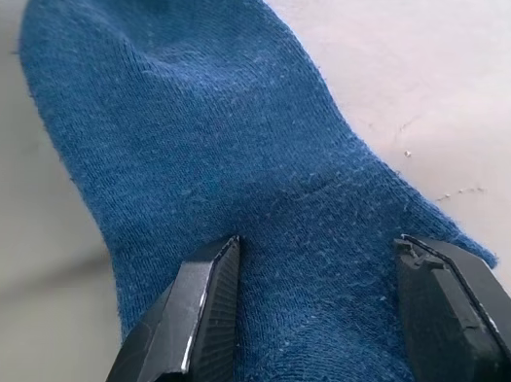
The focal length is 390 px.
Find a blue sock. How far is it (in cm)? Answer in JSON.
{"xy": [197, 127], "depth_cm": 10.9}
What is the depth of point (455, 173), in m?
0.13
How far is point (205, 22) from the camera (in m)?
0.12
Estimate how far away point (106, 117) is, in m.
0.11
